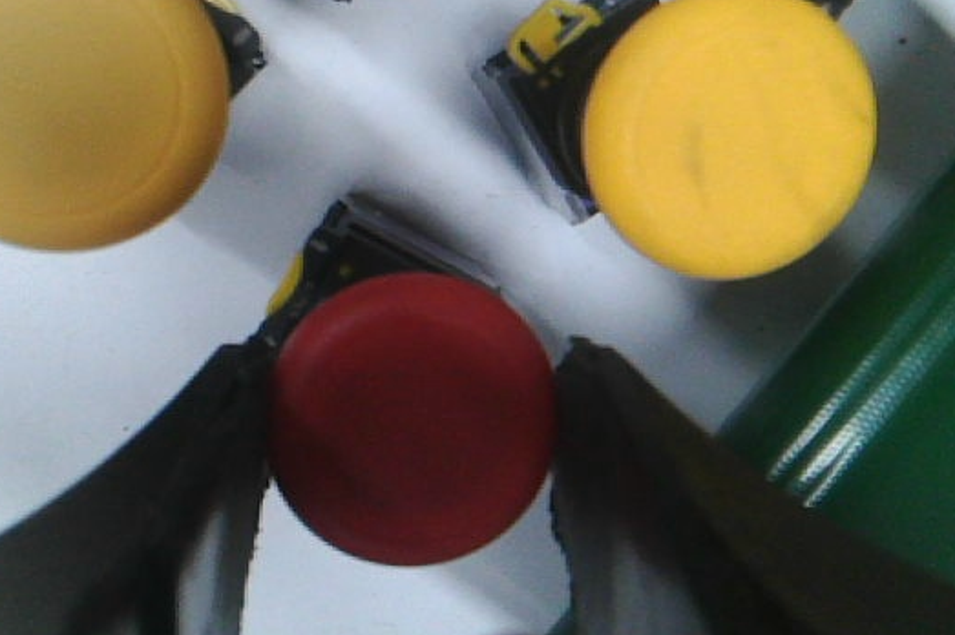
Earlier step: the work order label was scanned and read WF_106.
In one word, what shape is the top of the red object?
circle
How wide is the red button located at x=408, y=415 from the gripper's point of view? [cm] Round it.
~4 cm
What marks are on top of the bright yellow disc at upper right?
faint dark smudges
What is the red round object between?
two dark gripper fingers
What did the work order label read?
WF_106
